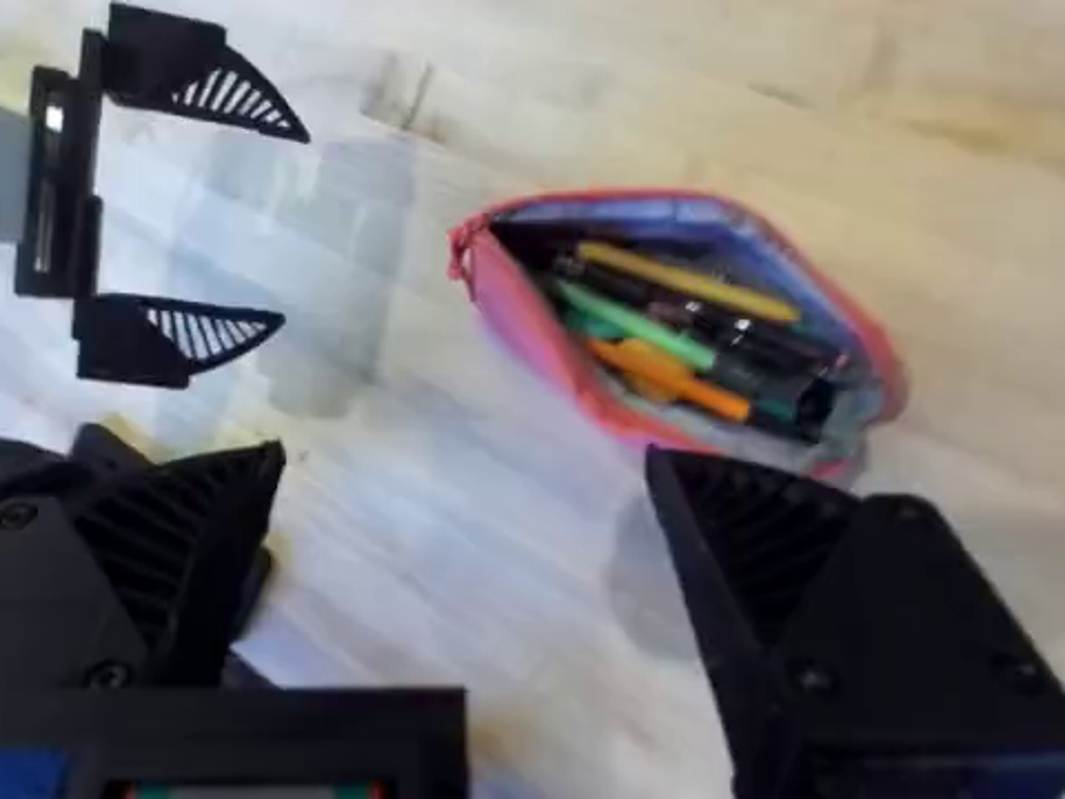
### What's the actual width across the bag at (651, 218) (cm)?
11.1 cm.

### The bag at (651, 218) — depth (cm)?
36.5 cm.

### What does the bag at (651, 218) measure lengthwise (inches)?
7.3 in.

